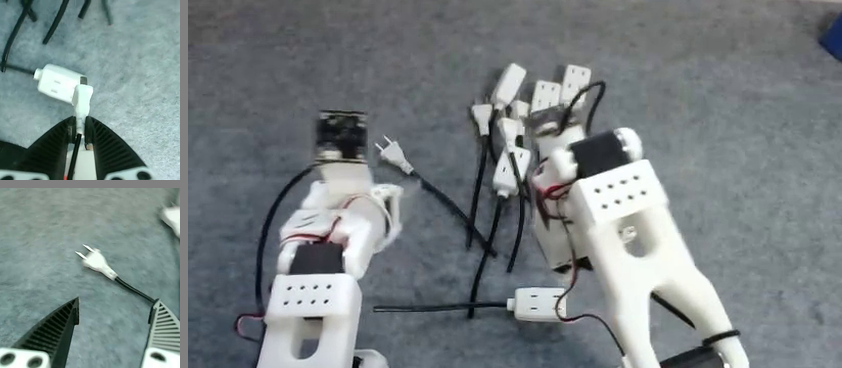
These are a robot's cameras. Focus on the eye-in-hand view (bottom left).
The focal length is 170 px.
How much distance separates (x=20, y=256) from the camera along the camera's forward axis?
0.708 ft

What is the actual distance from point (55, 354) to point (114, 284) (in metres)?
0.125

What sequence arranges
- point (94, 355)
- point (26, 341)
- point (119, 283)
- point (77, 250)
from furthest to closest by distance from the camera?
point (77, 250)
point (119, 283)
point (94, 355)
point (26, 341)

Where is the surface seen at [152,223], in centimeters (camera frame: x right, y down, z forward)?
(7.8, -6.8, 21.5)

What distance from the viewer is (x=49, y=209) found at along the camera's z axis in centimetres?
23.8

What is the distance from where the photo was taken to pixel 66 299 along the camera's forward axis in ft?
0.627

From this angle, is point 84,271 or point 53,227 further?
point 53,227

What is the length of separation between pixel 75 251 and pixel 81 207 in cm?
6.8

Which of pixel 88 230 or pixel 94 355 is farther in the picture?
pixel 88 230

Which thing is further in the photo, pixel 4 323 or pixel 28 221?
pixel 28 221

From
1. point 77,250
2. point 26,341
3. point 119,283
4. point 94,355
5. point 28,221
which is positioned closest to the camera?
point 26,341

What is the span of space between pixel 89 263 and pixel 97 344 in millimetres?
87

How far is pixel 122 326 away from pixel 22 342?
116mm

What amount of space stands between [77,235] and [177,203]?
134 millimetres

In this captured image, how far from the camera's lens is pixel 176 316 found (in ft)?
0.577

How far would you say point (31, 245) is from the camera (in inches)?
8.66

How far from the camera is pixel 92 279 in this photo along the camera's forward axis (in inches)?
7.74

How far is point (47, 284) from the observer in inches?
7.85

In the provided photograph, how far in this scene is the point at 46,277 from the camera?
0.203m

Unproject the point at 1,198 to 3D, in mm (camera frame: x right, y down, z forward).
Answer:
(-133, -119, 253)

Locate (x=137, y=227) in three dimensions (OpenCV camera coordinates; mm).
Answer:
(60, -63, 215)

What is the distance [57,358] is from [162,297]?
0.455ft

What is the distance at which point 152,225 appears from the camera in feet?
0.704
